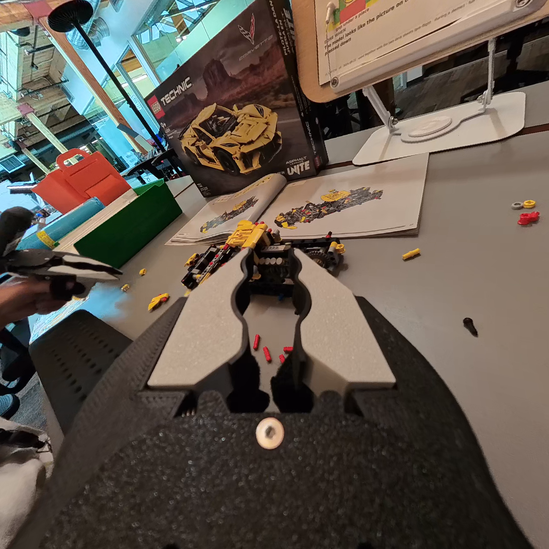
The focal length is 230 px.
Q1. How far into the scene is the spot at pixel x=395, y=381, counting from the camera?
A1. About 2.5 inches.

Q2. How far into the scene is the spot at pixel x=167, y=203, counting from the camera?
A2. About 25.7 inches.

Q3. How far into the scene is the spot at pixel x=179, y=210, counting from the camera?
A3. About 27.1 inches.

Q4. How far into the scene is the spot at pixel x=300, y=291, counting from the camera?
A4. About 4.0 inches.

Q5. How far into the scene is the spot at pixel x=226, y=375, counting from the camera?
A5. About 2.7 inches.

